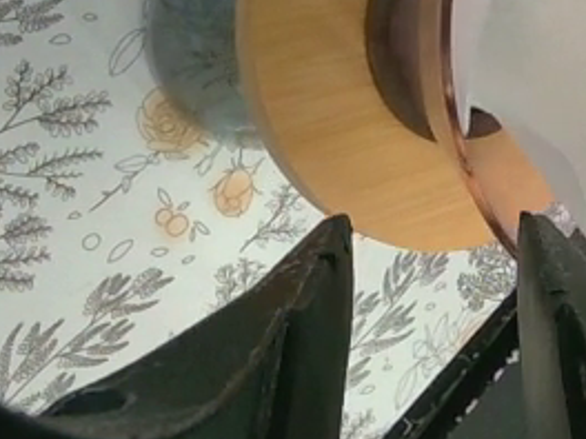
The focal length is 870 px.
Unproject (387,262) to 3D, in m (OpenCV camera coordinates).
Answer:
(0.044, 0.020, 0.400)

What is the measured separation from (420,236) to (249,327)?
0.137 meters

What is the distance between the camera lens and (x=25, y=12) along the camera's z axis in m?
0.316

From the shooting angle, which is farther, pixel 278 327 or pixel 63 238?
pixel 63 238

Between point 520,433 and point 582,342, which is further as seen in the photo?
point 520,433

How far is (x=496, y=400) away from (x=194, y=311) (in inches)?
6.65

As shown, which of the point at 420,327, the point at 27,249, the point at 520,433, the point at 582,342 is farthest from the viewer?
the point at 520,433

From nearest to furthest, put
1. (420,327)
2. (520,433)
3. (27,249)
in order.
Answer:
(27,249), (420,327), (520,433)

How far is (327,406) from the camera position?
0.385 ft

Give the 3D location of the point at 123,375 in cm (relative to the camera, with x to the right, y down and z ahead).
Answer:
(-1.6, 1.5, 8.9)

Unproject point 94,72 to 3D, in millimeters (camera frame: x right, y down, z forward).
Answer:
(-71, -54, 330)

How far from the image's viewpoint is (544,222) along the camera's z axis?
13.8 cm

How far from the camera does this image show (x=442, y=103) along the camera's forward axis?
0.150 m

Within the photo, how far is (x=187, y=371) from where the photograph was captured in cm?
8.7

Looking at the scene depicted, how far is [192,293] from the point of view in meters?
0.362

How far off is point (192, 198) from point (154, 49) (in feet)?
0.196

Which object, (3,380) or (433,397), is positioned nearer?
(3,380)

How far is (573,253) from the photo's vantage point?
0.121 metres

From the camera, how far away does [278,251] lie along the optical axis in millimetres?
375

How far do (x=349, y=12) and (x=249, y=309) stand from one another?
0.403ft

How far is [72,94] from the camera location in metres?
0.328

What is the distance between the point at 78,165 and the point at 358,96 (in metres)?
0.151

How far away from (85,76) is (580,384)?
0.903 ft
